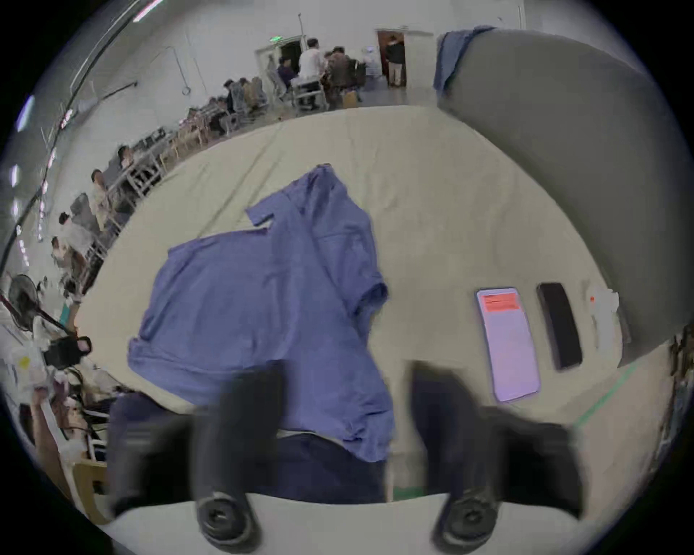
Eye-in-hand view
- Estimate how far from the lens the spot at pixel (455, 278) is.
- Estimated at 11 in.
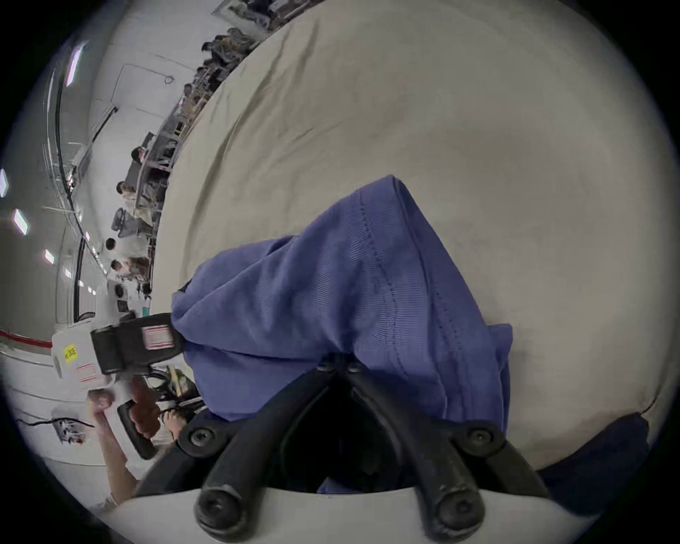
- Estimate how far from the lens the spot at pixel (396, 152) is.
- Estimated at 4 in.
